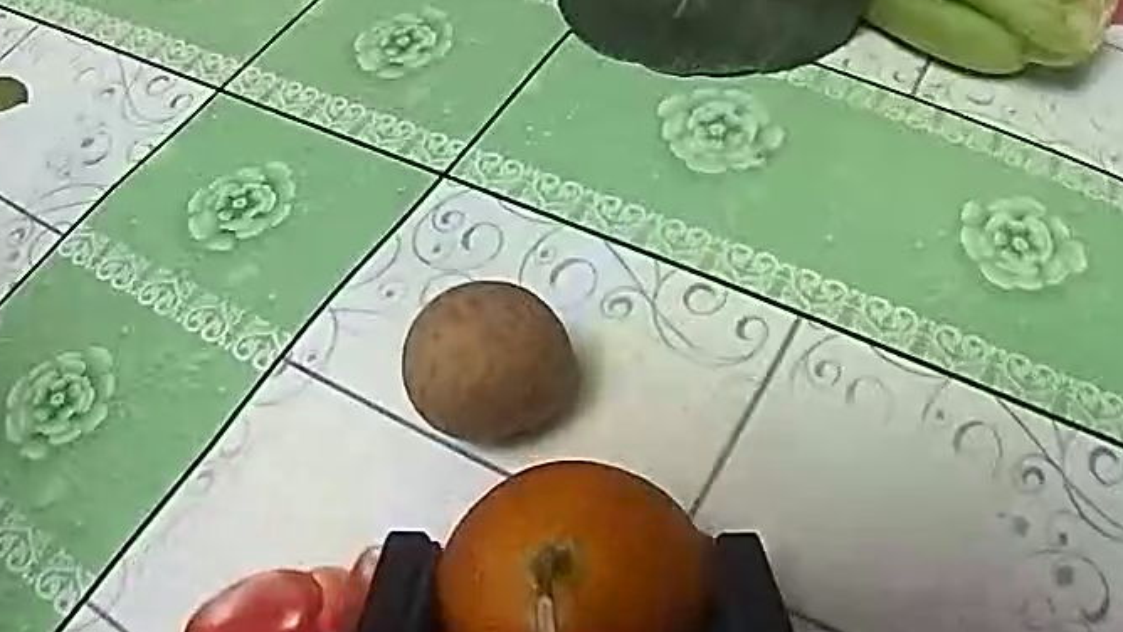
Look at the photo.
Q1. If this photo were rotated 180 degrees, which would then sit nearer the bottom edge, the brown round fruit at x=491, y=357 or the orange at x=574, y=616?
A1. the brown round fruit

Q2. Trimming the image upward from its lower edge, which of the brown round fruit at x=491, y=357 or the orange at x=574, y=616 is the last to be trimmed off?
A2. the brown round fruit

